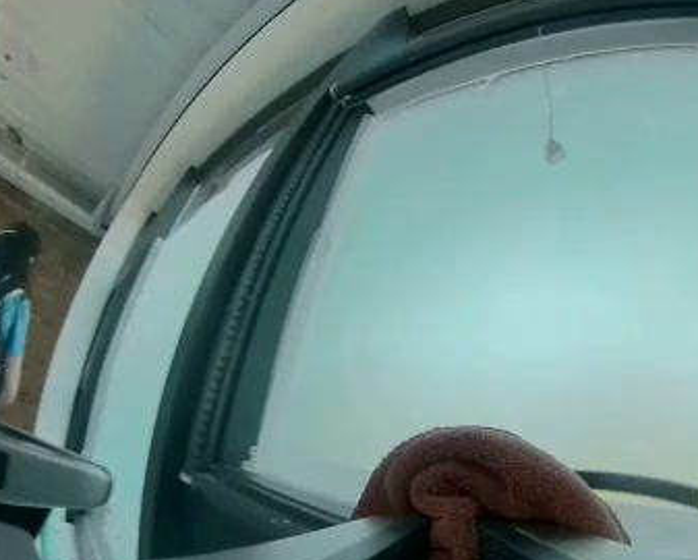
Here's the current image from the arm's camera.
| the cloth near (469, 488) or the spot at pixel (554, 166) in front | the cloth near (469, 488) |
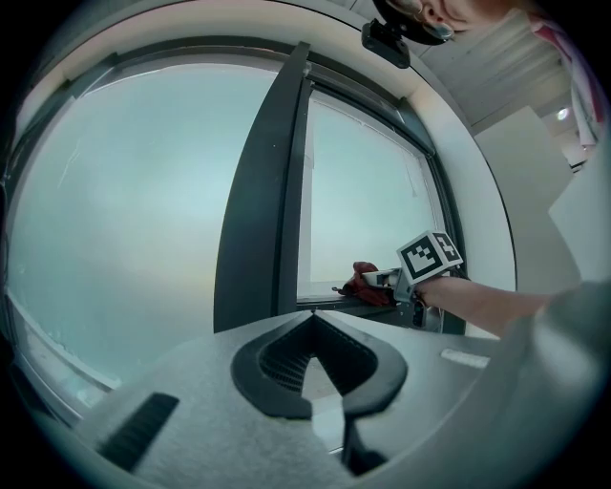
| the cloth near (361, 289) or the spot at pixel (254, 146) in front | the spot at pixel (254, 146) |
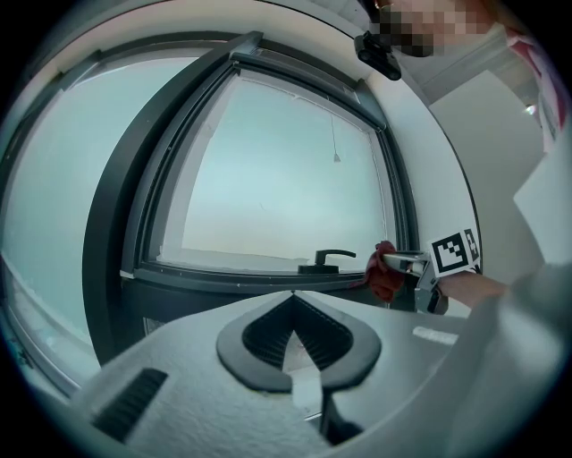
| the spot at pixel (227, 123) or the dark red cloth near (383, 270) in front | the dark red cloth near (383, 270) |
